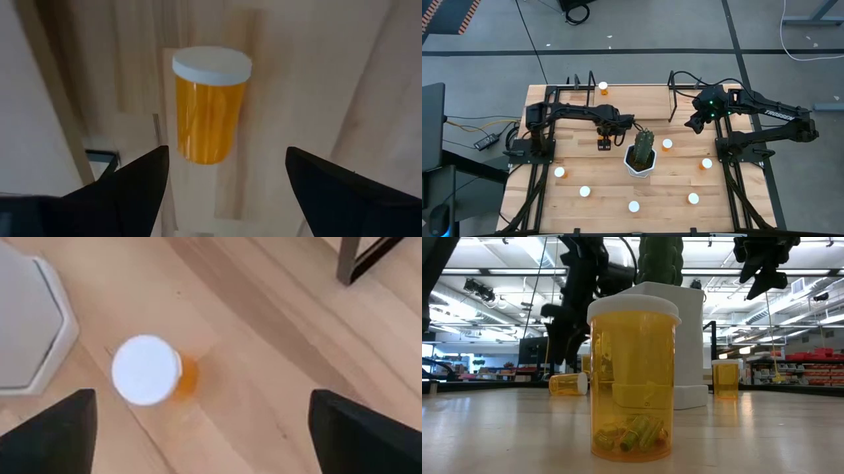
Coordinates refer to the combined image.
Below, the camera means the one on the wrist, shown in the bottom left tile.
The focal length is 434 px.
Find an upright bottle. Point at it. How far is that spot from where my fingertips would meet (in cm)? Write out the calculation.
Where the fingertips would meet: pixel (207, 405), depth ≈ 10.9 cm
Upright bottle: pixel (148, 372), depth ≈ 27.7 cm
Ahead = object depth − fingertip depth = 27.7 − 10.9 = 16.8 cm
Right of the fingertips ≈ -2.2 cm
Down from the fingertips ≈ 0.7 cm
Distance = √(ahead² + right² + down²) = √(16.8² + (-2.2)² + 0.7²) = 17.0 cm
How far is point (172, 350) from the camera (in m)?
0.276
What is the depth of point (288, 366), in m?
0.315
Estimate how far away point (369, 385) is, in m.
0.296
